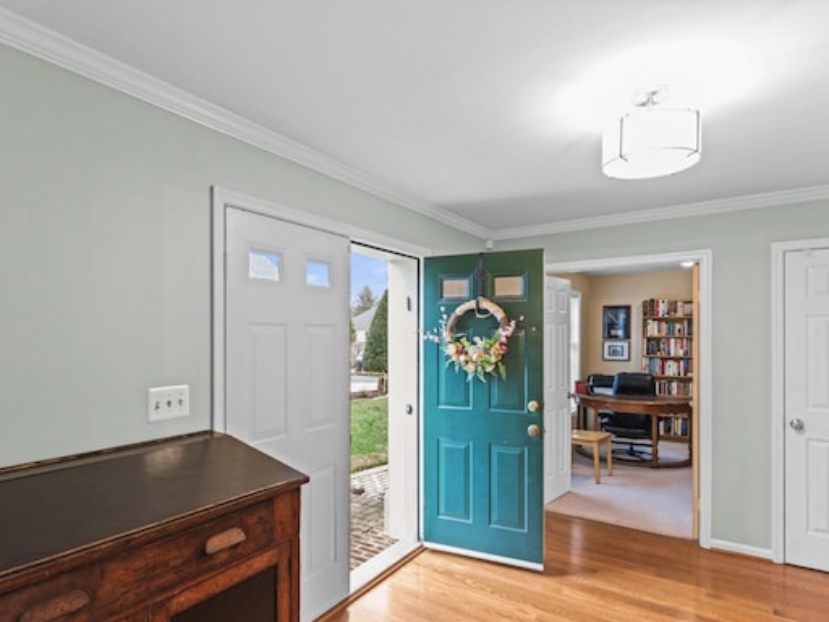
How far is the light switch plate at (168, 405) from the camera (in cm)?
191.4
